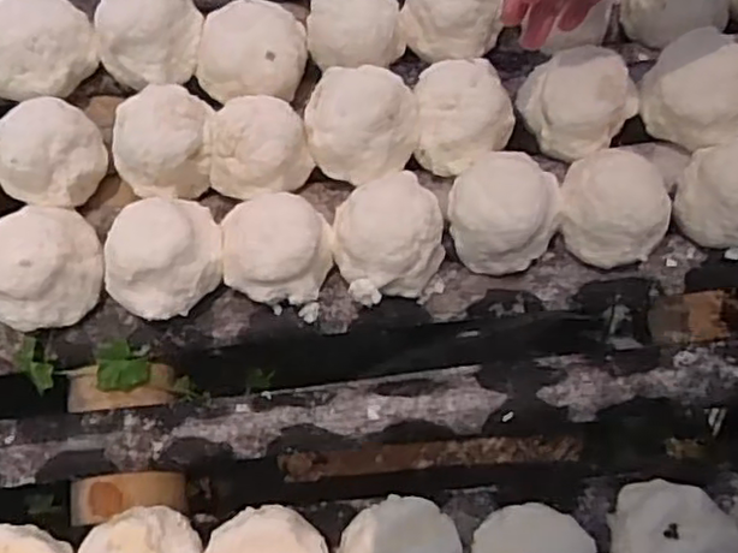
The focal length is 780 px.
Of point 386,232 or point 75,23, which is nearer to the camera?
point 386,232

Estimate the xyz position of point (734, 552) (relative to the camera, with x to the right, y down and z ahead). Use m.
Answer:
(0.192, 0.145, 0.411)

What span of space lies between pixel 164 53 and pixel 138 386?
0.715ft

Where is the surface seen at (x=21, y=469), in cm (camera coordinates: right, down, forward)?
(-21.6, 12.0, 48.7)

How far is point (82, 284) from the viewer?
0.490 metres

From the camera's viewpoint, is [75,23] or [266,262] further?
[75,23]

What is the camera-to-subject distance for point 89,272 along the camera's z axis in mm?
492

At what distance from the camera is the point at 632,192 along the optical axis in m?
0.464

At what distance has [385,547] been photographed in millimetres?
418

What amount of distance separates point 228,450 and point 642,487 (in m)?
0.247

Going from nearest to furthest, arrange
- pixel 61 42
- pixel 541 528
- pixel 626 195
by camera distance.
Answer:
pixel 541 528 < pixel 626 195 < pixel 61 42

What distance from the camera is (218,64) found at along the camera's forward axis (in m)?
0.510

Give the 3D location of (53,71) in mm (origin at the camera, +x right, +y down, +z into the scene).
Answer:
(-209, -136, 519)

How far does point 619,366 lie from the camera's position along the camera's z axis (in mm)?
491

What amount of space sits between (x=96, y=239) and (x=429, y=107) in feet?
0.758

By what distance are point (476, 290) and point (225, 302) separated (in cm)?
16.2

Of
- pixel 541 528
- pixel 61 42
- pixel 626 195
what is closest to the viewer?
pixel 541 528

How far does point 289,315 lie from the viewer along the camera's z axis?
50.7 centimetres

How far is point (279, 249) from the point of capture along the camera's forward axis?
18.33 inches

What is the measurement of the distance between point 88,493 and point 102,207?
0.186 meters

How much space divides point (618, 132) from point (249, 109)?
0.245 meters

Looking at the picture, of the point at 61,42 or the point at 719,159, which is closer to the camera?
the point at 719,159

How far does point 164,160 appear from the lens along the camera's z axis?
48.0cm
